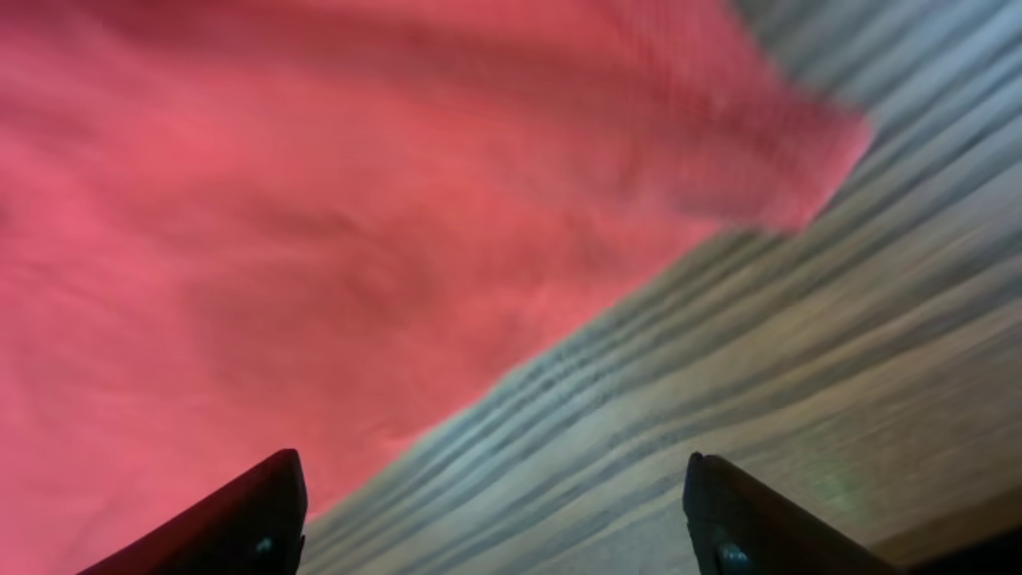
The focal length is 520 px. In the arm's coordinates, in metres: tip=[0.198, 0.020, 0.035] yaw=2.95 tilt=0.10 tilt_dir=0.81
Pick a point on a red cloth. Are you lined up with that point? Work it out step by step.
Red cloth: pixel (342, 190)
Where the gripper would land: (516, 332)
Error right in the image ≈ -0.041 m
Error up in the image ≈ 0.037 m
Image right, in the arm's axes = (cos(yaw), sin(yaw)) = (cos(2.95), sin(2.95)) = (-0.982, 0.190)
Image up, in the arm's axes = (-sin(yaw), cos(yaw)) = (-0.190, -0.982)
Move = error right · image right + error up · image up = -0.041 · (-0.982, 0.190) + 0.037 · (-0.190, -0.982) = (0.033, -0.044) m
Goal = tip + move = (0.198, 0.020) + (0.033, -0.044) = (0.231, -0.024) m
Distance to move = √(0.033² + (-0.044)²) = 0.055 m
Lined up (within 0.02 m)? 0.055 ≥ 0.02, so no
